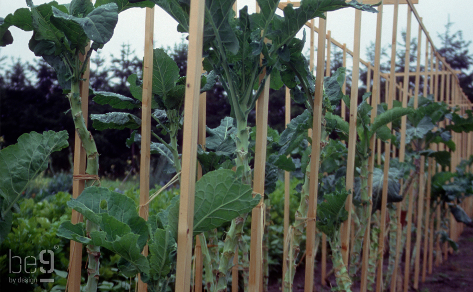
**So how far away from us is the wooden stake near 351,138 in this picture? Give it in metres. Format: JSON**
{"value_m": 2.296}

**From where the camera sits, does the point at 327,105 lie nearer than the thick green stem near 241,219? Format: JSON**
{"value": false}

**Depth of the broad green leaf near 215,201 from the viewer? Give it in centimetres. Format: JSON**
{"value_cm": 151.1}

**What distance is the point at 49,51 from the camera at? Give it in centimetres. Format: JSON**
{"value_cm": 163.9}

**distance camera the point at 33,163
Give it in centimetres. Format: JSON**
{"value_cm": 170.9}

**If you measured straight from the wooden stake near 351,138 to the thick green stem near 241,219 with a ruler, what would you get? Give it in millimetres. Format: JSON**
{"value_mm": 865}

